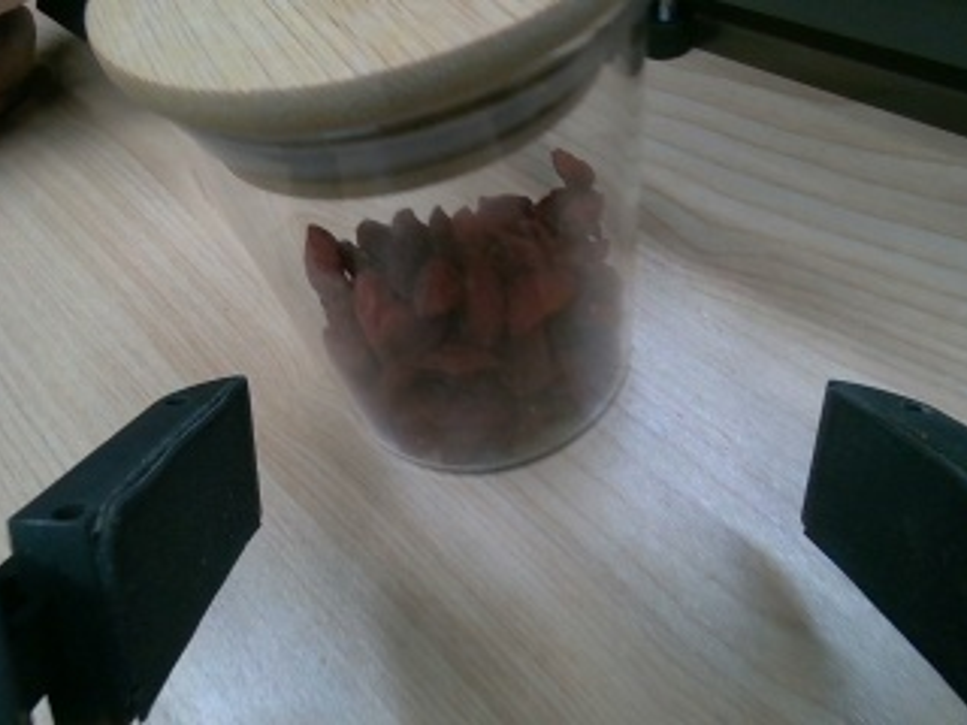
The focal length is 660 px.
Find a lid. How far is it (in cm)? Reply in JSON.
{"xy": [297, 83], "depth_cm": 5.8}
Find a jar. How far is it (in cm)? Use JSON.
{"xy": [418, 128], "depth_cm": 6.3}
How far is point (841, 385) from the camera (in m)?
0.082
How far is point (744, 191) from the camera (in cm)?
15.8
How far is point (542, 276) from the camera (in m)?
0.090
